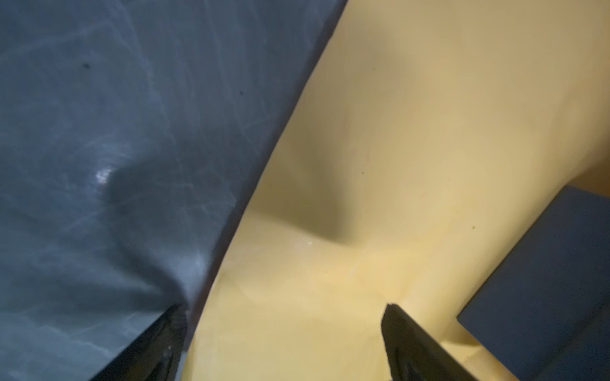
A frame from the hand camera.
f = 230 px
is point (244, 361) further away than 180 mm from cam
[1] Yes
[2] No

2

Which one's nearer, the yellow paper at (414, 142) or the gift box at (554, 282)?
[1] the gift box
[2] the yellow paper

2

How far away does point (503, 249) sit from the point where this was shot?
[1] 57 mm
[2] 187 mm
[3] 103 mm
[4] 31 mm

2

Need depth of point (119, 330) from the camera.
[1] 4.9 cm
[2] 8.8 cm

2

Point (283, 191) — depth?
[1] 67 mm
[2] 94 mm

2

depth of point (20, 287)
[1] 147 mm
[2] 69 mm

2

